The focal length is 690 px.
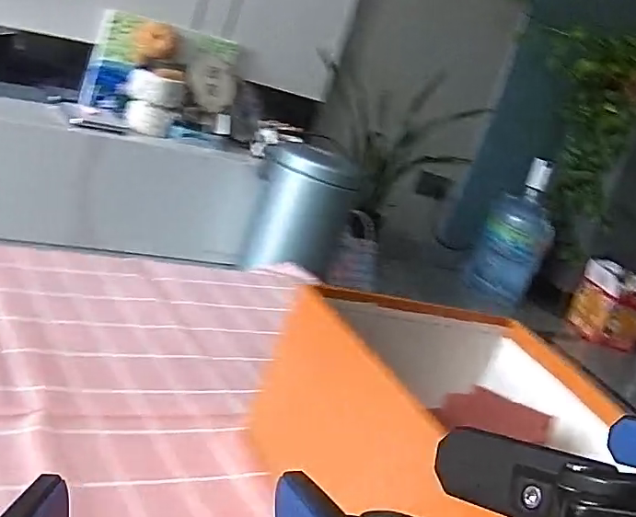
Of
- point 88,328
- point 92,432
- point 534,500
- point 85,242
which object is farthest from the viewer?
point 85,242

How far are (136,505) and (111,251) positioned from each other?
143.8cm

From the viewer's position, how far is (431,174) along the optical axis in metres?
2.546

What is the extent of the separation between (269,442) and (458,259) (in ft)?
7.959

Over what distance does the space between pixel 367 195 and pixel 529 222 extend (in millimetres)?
787

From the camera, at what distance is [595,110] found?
103.35 inches

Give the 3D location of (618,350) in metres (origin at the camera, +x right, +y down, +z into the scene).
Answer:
(1.327, 0.360, 2.781)

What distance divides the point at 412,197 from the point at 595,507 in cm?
243.3

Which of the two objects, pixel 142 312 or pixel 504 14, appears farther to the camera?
pixel 504 14

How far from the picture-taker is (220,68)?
186.1 cm

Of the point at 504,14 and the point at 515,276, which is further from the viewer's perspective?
the point at 515,276

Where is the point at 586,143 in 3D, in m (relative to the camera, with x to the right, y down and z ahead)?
(1.128, -0.482, 2.674)

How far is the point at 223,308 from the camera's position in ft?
2.058

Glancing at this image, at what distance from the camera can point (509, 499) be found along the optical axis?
167mm

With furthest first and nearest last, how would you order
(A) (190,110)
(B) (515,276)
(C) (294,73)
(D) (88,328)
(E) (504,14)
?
(B) (515,276)
(E) (504,14)
(C) (294,73)
(A) (190,110)
(D) (88,328)

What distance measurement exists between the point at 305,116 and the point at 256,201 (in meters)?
0.415

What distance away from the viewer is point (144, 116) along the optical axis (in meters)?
1.717

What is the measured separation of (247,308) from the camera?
647mm

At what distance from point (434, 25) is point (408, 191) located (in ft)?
2.019

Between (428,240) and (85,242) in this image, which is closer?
(85,242)

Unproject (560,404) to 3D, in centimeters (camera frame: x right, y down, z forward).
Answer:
(19.0, 10.6, 49.8)

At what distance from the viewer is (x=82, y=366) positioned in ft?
1.477

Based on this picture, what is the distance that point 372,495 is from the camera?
0.346 metres
